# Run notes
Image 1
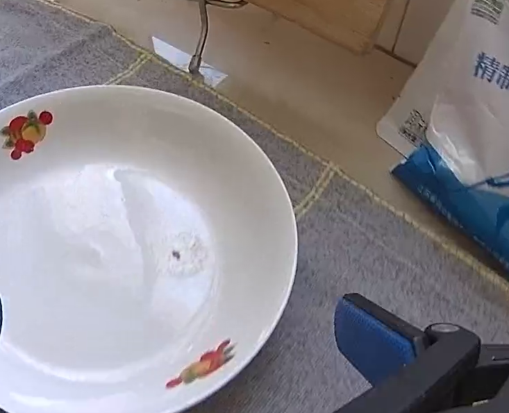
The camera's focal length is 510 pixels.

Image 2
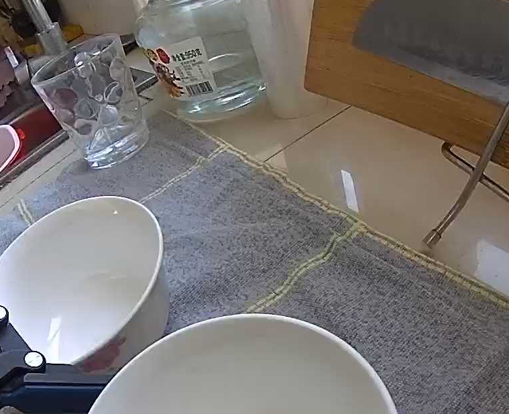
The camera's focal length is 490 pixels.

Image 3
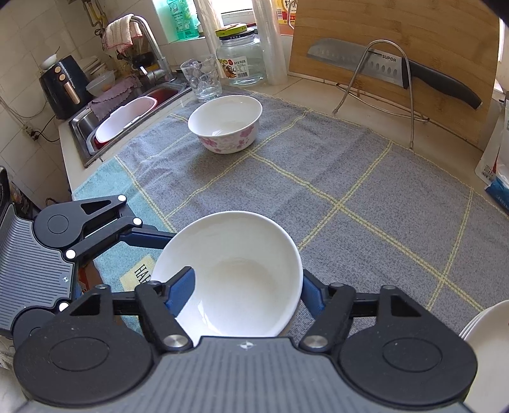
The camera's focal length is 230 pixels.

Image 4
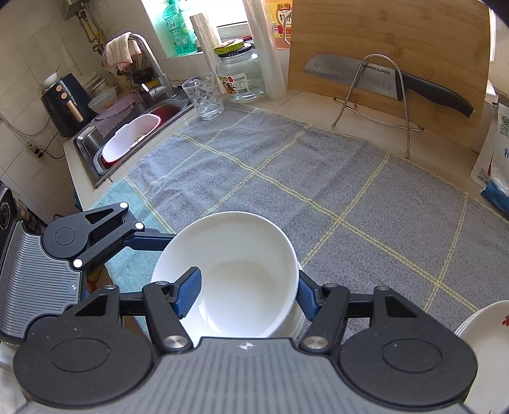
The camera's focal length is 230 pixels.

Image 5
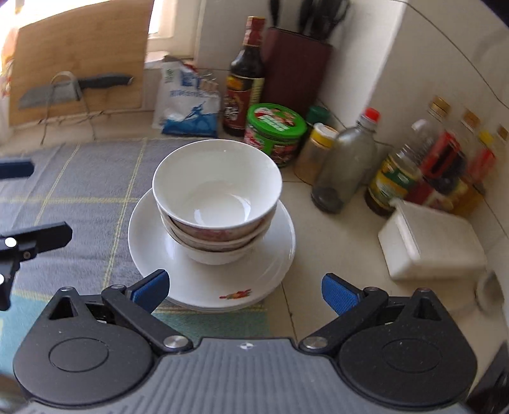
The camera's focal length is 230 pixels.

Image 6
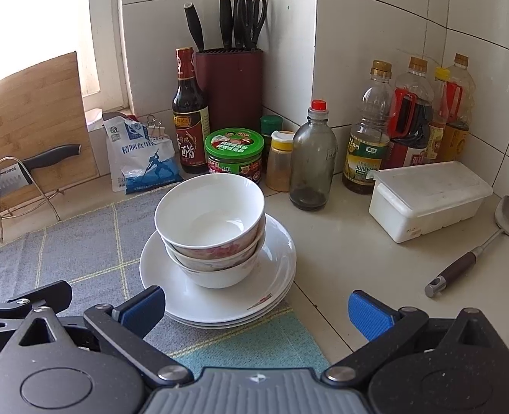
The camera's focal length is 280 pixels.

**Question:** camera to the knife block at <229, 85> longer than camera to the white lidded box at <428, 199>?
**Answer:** yes

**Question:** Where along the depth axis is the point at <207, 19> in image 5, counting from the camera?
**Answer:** 14.0 in

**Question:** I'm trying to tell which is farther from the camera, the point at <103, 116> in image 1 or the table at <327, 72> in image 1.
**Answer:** the table at <327, 72> in image 1

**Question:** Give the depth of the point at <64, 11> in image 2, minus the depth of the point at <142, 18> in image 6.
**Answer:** 18.5 in

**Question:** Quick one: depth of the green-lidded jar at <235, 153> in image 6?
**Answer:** 18.2 in

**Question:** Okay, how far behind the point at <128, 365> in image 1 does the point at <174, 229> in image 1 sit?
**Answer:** 1.7 in

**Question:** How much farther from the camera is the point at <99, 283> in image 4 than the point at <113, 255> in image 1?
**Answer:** 45.8 in

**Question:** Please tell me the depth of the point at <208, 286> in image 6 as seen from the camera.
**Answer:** 11.7 in

